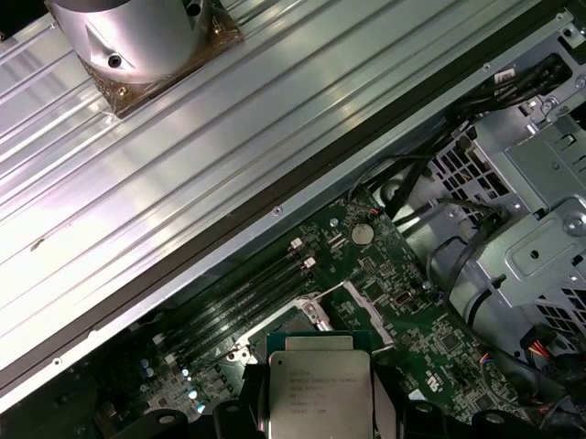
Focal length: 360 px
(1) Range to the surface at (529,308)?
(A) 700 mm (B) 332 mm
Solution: B
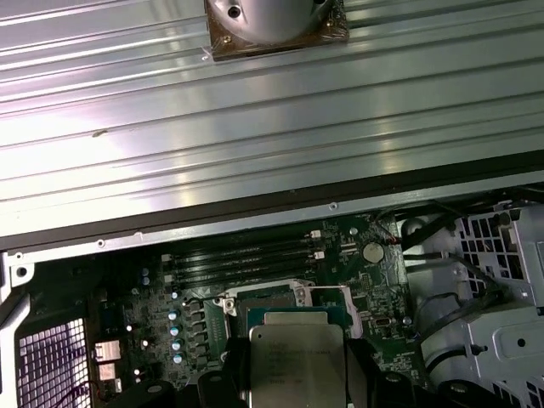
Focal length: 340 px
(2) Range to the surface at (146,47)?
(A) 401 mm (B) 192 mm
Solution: A
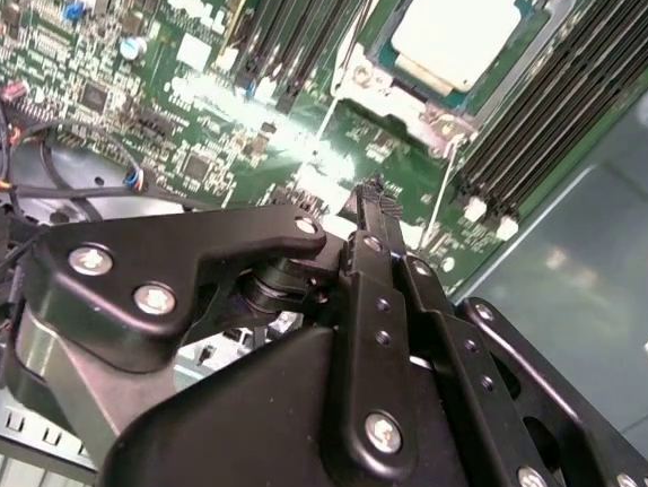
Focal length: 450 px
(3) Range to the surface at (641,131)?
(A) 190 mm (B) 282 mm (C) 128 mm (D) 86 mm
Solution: A
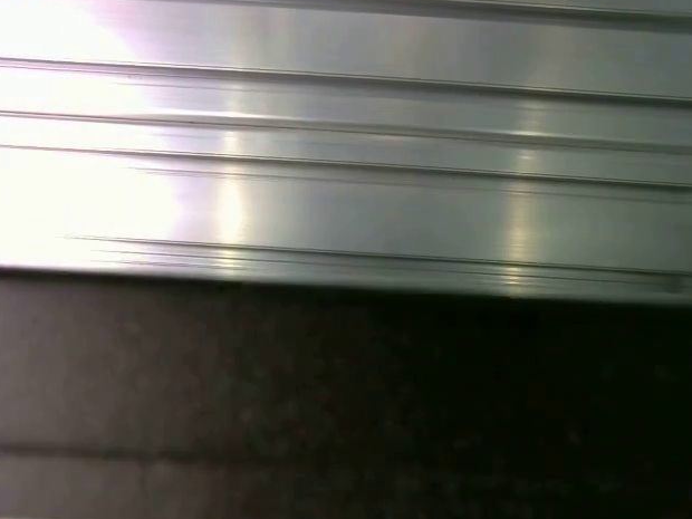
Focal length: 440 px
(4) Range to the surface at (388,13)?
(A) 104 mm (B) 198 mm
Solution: B
